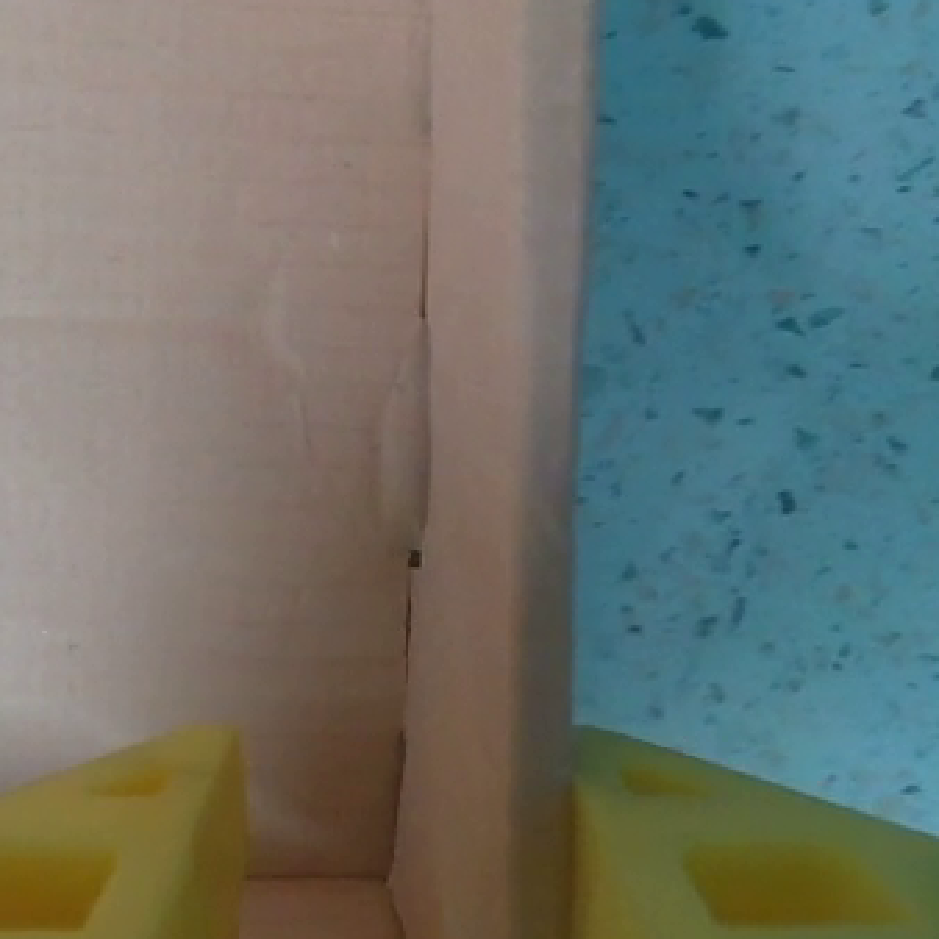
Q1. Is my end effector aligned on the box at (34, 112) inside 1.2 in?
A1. no

